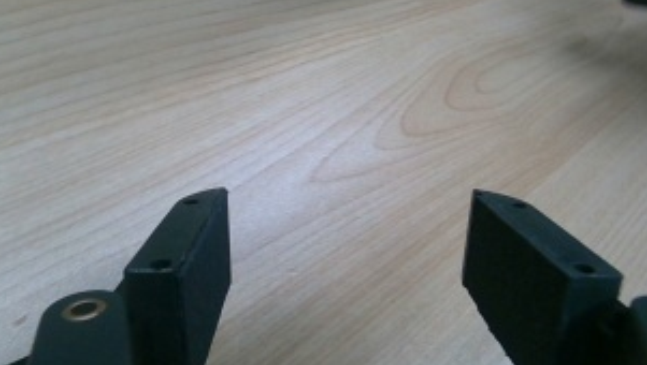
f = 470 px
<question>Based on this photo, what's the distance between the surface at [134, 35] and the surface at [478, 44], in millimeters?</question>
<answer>about 157 millimeters</answer>
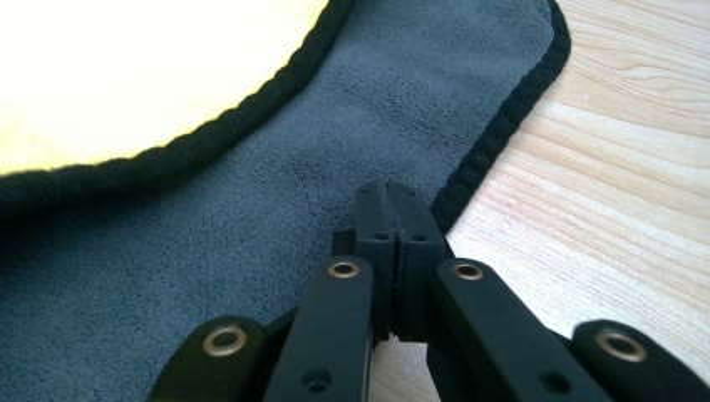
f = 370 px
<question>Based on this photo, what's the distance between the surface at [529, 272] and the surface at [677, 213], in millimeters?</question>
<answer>about 62 millimeters</answer>
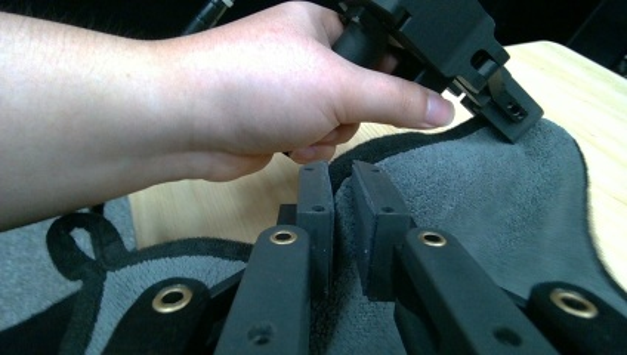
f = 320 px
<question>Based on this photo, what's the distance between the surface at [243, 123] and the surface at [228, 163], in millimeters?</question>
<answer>about 27 millimeters</answer>
